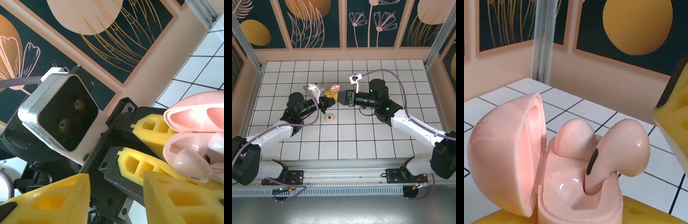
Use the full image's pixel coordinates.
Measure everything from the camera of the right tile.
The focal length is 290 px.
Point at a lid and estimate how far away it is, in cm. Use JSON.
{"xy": [504, 151], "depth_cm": 7.9}
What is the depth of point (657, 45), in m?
0.707
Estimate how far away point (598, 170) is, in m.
0.092
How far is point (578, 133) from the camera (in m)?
0.106
